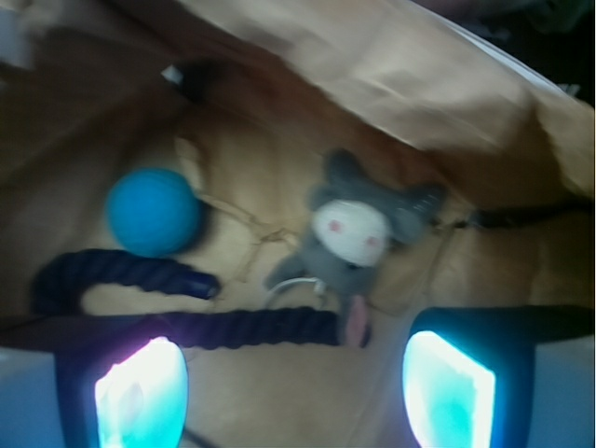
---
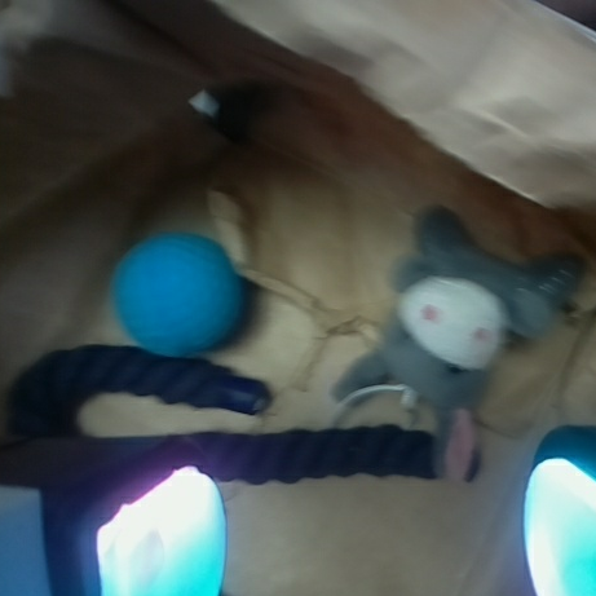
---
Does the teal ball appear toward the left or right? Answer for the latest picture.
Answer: left
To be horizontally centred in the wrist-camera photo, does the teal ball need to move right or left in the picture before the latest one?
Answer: right
